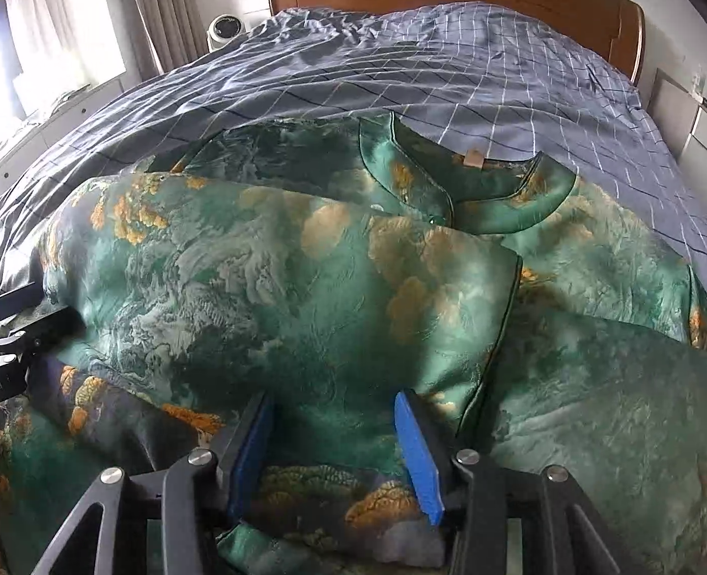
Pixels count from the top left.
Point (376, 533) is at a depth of 8.1 centimeters.
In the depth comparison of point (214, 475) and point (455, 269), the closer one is point (214, 475).
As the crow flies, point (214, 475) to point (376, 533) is 5.7 centimeters.
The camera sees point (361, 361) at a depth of 11.9 centimeters.
